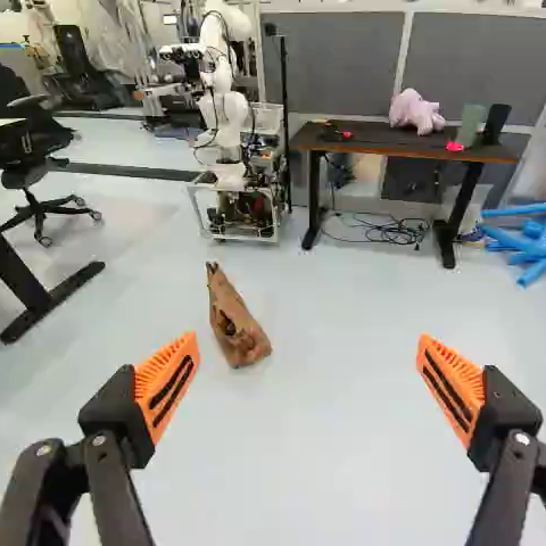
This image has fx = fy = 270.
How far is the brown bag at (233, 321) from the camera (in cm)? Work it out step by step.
Physical span ≈ 42.4 cm
Endpoints: (206, 266), (254, 362)
Apparent span = √((254 - 206)² + (362 - 266)²) = 107 px
Depth = focal length · physical span / apparent span = 270 · 42.4 / 107 = 107.0 cm
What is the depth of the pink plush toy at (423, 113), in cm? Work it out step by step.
Physical span ≈ 30.5 cm
Endpoints: (392, 104), (445, 120)
Apparent span = √((445 - 392)² + (120 - 104)²) = 55 px
Depth = focal length · physical span / apparent span = 270 · 30.5 / 55 = 149.7 cm
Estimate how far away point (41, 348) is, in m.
1.170
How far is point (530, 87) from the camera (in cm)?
149.3
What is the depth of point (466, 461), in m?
0.861
